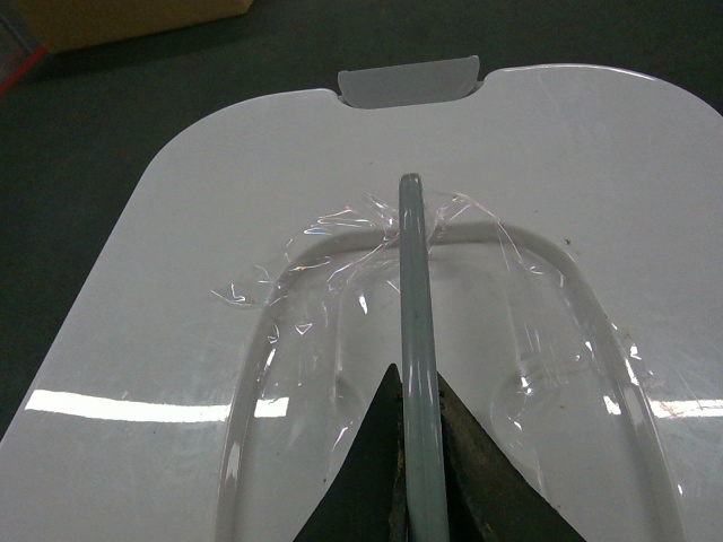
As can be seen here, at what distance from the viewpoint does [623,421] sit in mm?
105

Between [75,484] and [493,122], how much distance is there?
17.9 centimetres

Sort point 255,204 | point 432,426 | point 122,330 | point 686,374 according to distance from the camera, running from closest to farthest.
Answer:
point 432,426 → point 686,374 → point 122,330 → point 255,204

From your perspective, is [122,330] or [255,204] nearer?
[122,330]

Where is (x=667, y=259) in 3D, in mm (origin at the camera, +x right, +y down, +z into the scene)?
(85, -6, 131)

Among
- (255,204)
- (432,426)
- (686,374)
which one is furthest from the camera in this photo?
(255,204)

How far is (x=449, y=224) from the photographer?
151 millimetres

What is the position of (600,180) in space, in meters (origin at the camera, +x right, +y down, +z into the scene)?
(0.078, -0.034, 0.155)

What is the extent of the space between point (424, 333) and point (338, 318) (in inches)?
2.13

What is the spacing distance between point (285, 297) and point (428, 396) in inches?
2.96

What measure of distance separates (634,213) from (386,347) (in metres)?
0.090

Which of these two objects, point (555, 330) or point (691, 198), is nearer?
point (555, 330)

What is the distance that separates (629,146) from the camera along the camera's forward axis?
6.42 inches

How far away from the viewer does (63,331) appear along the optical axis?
5.71 inches

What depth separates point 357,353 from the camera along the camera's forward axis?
0.127 metres

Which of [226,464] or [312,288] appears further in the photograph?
[312,288]

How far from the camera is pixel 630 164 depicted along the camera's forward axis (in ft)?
0.518

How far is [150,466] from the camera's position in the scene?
0.111 m

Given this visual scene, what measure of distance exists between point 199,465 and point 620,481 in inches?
3.77

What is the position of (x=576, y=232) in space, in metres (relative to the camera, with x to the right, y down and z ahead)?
(0.064, -0.015, 0.142)

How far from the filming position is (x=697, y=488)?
0.309ft

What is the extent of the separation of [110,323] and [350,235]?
3.22 inches

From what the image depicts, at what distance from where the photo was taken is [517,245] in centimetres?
14.3
